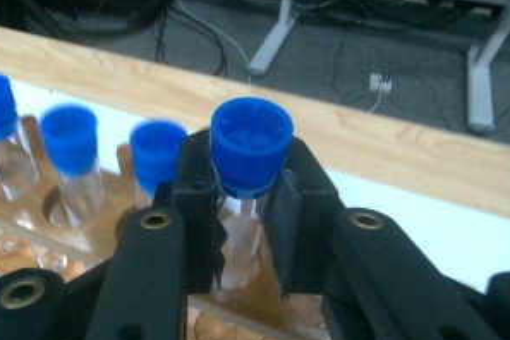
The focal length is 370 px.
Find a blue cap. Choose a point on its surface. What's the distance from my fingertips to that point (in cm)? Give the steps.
Where the fingertips would meet: at (231, 165), depth ≈ 11.2 cm
Blue cap: at (251, 122), depth ≈ 8.1 cm
Ahead = object depth - fingertip depth = 8.1 - 11.2 = -3.1 cm
Right of the fingertips ≈ 0.2 cm
Down from the fingertips ≈ -1.1 cm
Distance = √(ahead² + right² + down²) = √((-3.1)² + 0.2² + (-1.1)²) = 3.3 cm
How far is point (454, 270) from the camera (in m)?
0.209
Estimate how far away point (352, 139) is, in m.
0.306
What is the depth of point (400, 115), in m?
1.232
